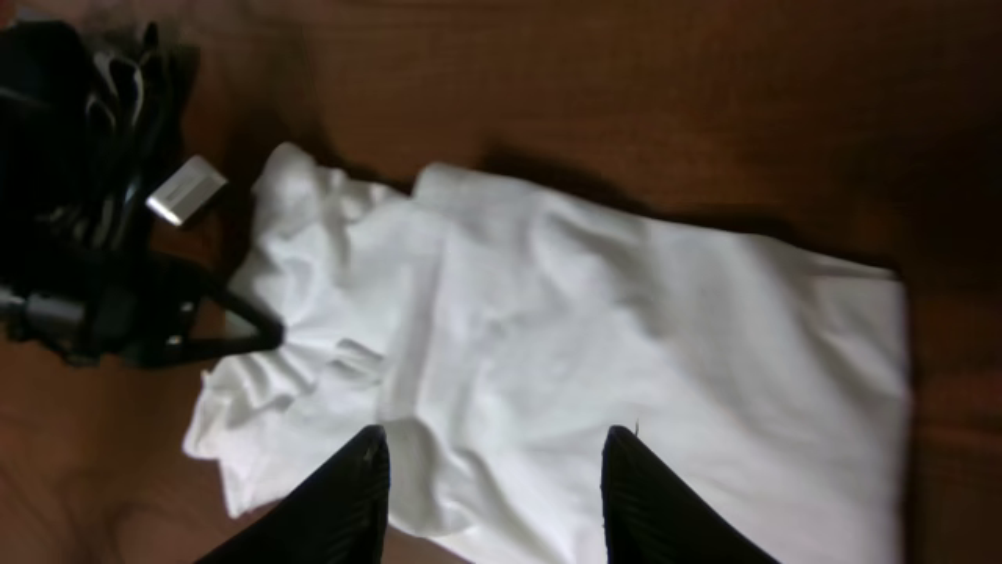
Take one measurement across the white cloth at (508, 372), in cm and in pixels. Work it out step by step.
Real size ≈ 33.0 cm
Edges: (287, 330), (904, 449)
Apparent size = √((904 - 287)² + (449 - 330)²) = 628 px
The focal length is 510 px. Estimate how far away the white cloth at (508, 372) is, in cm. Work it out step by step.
Depth = focal length × real size / apparent size = 510 × 33.0 / 628 = 26.8 cm
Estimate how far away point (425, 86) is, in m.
0.331
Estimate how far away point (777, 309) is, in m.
0.214
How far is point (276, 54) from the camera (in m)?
0.410
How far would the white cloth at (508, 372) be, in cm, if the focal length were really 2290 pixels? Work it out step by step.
Depth = focal length × real size / apparent size = 2290 × 33.0 / 628 = 120.3 cm
